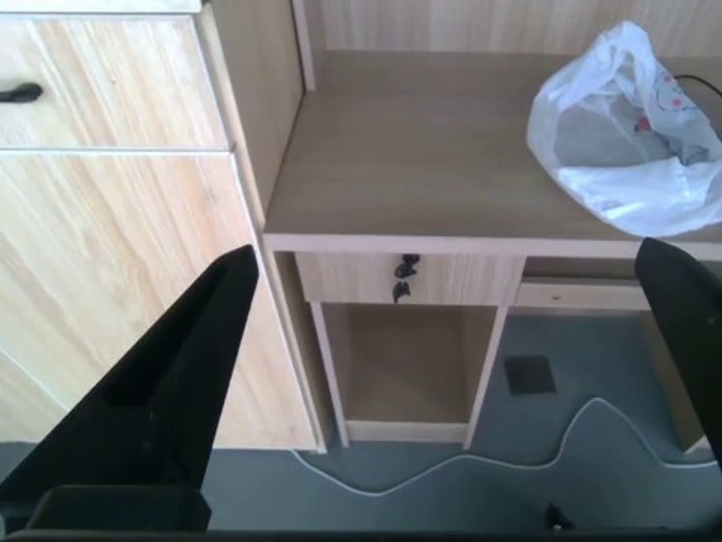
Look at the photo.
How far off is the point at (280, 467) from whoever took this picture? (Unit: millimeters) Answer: I'd say 1070 mm.
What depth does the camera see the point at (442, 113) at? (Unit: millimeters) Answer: About 732 mm from the camera.
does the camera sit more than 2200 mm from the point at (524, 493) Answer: Nope
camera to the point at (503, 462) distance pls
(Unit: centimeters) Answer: Close to 104.5 cm.
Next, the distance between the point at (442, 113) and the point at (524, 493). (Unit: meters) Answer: Just about 0.792 m.
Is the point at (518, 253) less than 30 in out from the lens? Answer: Yep
